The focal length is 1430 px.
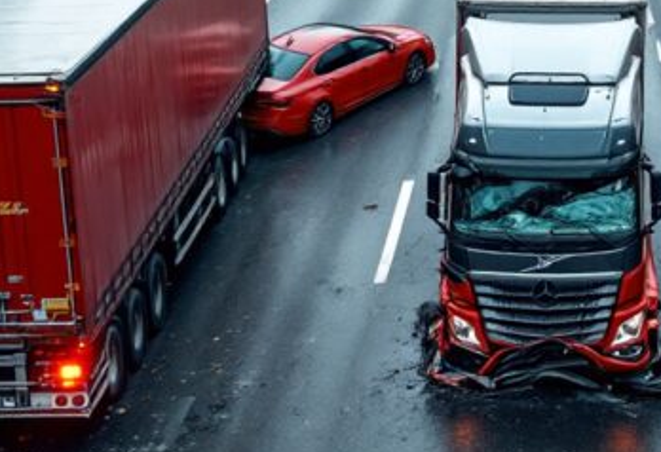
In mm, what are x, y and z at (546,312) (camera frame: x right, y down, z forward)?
(2336, 939, 15444)

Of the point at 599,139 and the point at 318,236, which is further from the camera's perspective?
the point at 318,236

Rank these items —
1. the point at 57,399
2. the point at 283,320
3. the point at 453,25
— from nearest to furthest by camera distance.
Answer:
the point at 57,399 → the point at 283,320 → the point at 453,25

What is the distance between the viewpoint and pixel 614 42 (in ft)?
57.0

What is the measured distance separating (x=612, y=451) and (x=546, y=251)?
2212mm

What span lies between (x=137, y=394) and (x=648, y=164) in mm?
6292

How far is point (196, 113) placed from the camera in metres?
19.5

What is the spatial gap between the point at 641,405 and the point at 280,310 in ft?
16.4

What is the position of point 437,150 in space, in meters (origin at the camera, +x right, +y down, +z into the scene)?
(1.77, -1.24, 23.57)

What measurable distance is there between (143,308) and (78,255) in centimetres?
303

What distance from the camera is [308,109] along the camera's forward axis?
24168 millimetres

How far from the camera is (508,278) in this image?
15.3 m

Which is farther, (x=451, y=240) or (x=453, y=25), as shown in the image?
(x=453, y=25)

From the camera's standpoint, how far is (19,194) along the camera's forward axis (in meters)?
14.1

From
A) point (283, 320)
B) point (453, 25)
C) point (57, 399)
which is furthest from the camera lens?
point (453, 25)

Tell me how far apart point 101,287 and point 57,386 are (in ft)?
3.54

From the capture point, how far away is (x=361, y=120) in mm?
25316

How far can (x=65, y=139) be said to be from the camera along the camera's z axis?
14.0 m

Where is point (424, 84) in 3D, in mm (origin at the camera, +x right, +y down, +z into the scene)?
(1772, -2668, 26929)

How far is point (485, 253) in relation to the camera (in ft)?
50.4

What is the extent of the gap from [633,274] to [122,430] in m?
5.75

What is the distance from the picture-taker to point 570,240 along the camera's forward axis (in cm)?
1524

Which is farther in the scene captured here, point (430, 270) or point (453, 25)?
point (453, 25)
